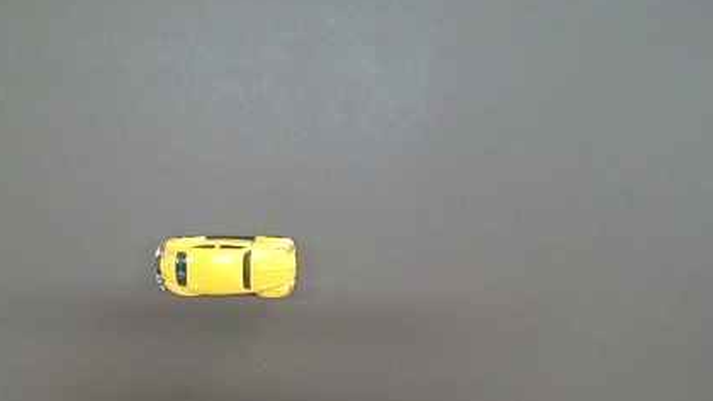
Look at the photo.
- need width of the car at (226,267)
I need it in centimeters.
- 4.5 centimeters
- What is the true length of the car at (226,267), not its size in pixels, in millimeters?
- 108 millimeters
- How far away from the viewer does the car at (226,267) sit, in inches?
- 19.4 inches
